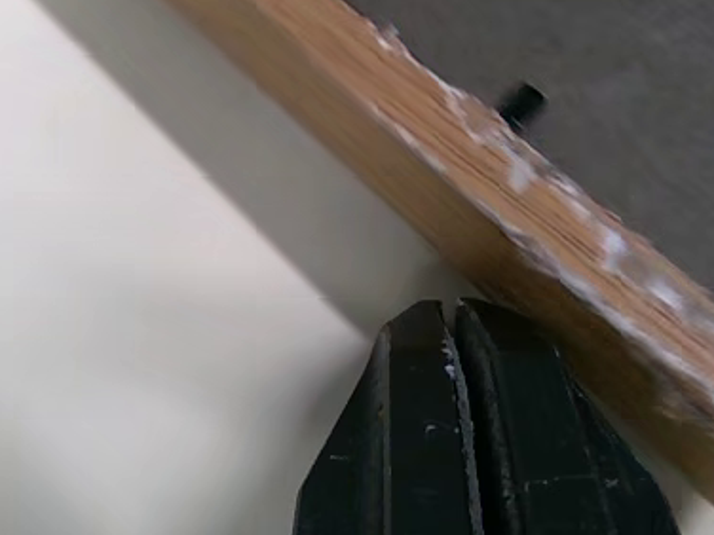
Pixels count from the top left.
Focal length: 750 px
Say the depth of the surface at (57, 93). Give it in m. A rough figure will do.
0.12 m
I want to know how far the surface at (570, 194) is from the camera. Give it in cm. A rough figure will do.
8 cm
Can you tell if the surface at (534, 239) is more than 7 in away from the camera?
no
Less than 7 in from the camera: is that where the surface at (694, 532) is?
yes
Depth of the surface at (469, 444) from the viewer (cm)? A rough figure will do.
7 cm
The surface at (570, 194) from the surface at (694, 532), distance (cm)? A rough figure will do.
4 cm
